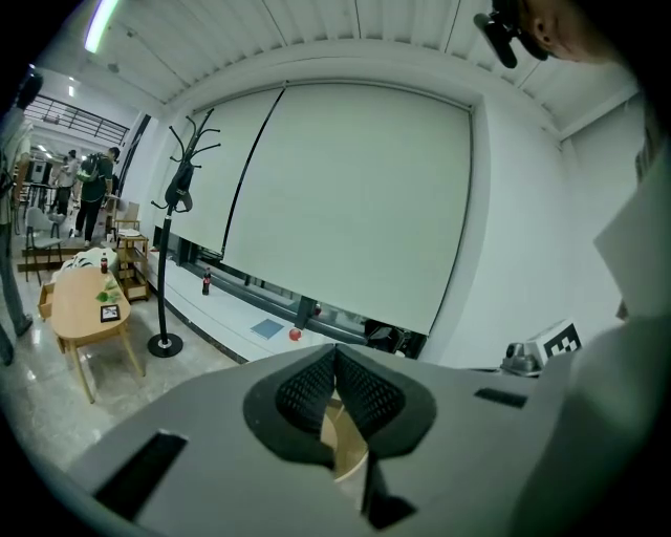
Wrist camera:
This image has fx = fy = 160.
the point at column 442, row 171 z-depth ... 87.2 centimeters
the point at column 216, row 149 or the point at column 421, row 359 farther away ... the point at column 216, row 149
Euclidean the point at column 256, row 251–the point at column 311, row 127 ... 107.9 centimeters
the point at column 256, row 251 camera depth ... 113.6 centimeters
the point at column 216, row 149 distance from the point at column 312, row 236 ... 148.3 centimeters
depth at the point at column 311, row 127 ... 100.2 centimeters
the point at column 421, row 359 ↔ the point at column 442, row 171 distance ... 132.8 centimeters
